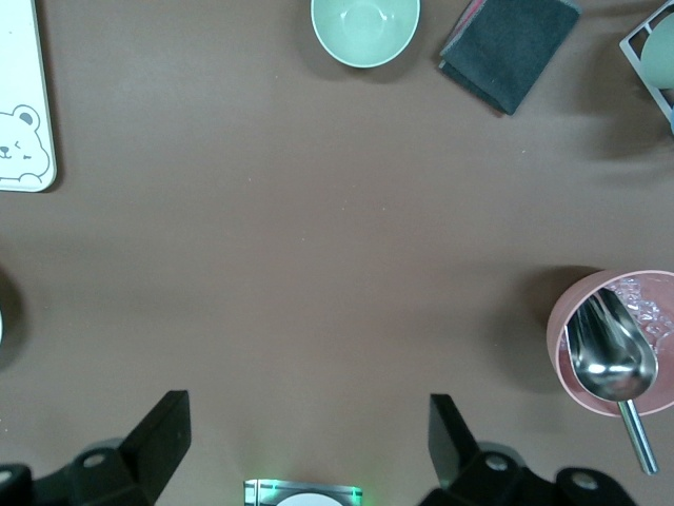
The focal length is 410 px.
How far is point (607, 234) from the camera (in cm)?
55.8
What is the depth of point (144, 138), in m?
0.541
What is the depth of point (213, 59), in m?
0.516
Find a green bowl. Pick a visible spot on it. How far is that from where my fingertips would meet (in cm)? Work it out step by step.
Where the fingertips would meet: pixel (312, 403), depth ≈ 16.4 cm
Green bowl: pixel (363, 34), depth ≈ 49.2 cm
Ahead = object depth - fingertip depth = 49.2 - 16.4 = 32.8 cm
Right of the fingertips ≈ 4.0 cm
Down from the fingertips ≈ -32.7 cm
Distance = sqrt(ahead^2 + right^2 + down^2) = sqrt(32.8^2 + 4.0^2 + (-32.7)^2) = 46.5 cm
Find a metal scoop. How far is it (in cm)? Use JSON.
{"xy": [614, 361], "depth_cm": 50.1}
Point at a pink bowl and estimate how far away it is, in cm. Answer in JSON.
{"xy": [656, 284], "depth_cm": 53.2}
